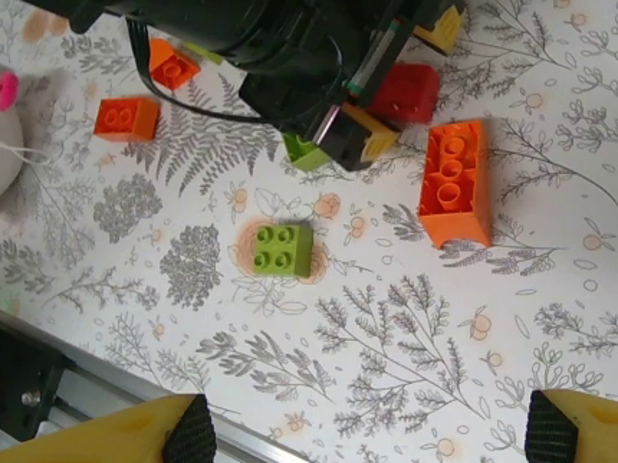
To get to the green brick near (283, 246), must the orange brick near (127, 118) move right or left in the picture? Right.
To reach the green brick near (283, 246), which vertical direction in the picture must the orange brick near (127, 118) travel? Down.
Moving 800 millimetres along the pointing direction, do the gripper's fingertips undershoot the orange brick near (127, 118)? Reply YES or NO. NO.
